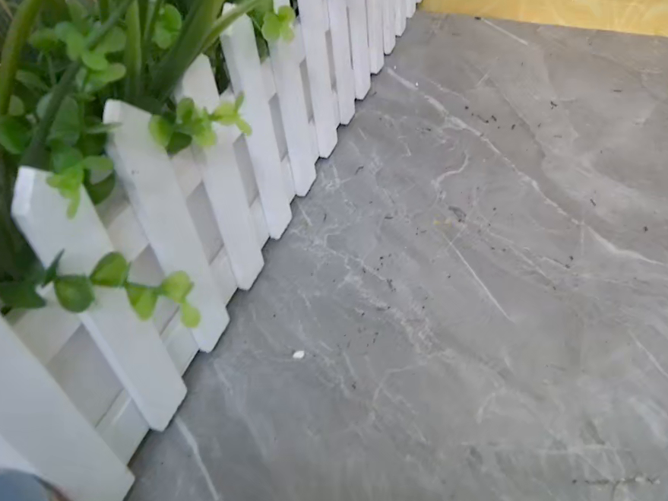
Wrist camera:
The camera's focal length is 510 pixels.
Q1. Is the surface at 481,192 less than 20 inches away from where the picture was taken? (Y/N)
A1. Y.

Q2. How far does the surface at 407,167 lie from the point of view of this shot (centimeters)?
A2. Approximately 33.1 centimeters.

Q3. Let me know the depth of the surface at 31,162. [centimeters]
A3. Approximately 14.7 centimeters.

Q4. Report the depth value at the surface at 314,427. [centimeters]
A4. Approximately 22.1 centimeters.

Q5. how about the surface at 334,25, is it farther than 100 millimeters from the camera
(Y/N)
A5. Y.

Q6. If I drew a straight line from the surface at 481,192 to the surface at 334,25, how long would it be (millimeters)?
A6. Approximately 135 millimeters.

